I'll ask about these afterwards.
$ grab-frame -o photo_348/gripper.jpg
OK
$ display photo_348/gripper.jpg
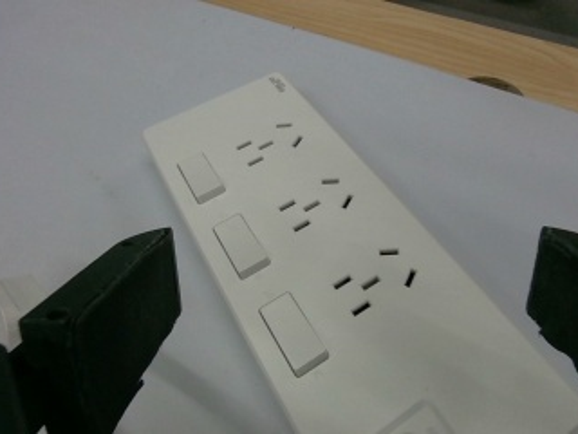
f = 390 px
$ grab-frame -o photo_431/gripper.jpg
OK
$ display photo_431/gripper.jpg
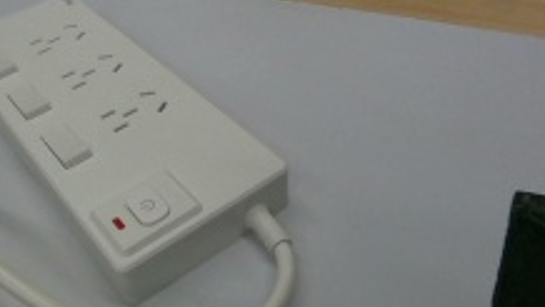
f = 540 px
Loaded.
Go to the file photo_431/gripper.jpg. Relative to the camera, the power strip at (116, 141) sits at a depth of 24.3 cm.
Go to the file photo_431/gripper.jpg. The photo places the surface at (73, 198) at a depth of 21.8 cm.
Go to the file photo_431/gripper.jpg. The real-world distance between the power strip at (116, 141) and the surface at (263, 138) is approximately 7.7 cm.
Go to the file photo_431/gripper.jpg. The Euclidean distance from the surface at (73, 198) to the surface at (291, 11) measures 21.0 cm.
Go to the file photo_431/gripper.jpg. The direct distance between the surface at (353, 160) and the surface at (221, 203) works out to 8.1 cm.
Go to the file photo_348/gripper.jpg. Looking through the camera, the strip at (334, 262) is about 15.7 cm away.
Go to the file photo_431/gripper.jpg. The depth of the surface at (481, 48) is 33.6 cm.
